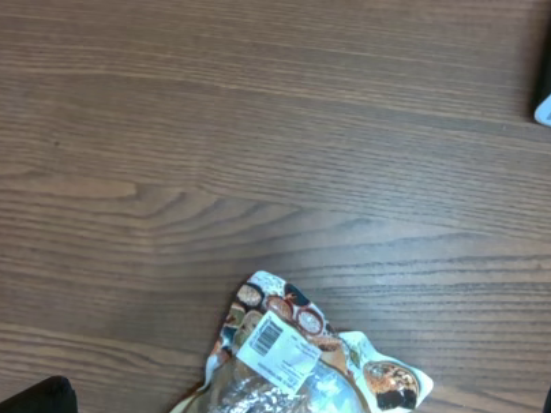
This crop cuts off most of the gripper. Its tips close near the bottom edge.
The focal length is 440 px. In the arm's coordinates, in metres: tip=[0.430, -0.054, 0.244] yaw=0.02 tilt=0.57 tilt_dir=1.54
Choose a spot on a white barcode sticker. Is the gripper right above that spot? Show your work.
White barcode sticker: pixel (276, 352)
Where the gripper would land: (292, 328)
Offset right in the picture ~ -0.011 m
Offset up in the picture ~ -0.016 m
Picture right, in the arm's axes = (cos(yaw), sin(yaw)) = (cos(0.02), sin(0.02)) = (1.000, 0.020)
Picture up, in the arm's axes = (-sin(yaw), cos(yaw)) = (-0.020, 1.000)
Move = offset right * picture right + offset up * picture up = -0.011 * (1.000, 0.020) + (-0.016) * (-0.020, 1.000) = (-0.011, -0.016) m
New position = tip + move = (0.430, -0.054) + (-0.011, -0.016) = (0.419, -0.070) m
Length of the move = sqrt((-0.011)**2 + (-0.016)**2) = 0.019 m
Lined up (within 0.02 m)? 0.019 < 0.02, so yes
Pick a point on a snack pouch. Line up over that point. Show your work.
Snack pouch: pixel (303, 401)
Where the gripper would land: (292, 328)
Offset right in the picture ~ 0.008 m
Offset up in the picture ~ -0.048 m
Picture right, in the arm's axes = (cos(yaw), sin(yaw)) = (cos(0.02), sin(0.02)) = (1.000, 0.020)
Picture up, in the arm's axes = (-sin(yaw), cos(yaw)) = (-0.020, 1.000)
Move = offset right * picture right + offset up * picture up = 0.008 * (1.000, 0.020) + (-0.048) * (-0.020, 1.000) = (0.009, -0.048) m
New position = tip + move = (0.430, -0.054) + (0.009, -0.048) = (0.439, -0.102) m
Length of the move = sqrt(0.009**2 + (-0.048)**2) = 0.049 m
Lined up before the move (within 0.02 m)? 0.049 >= 0.02, so no
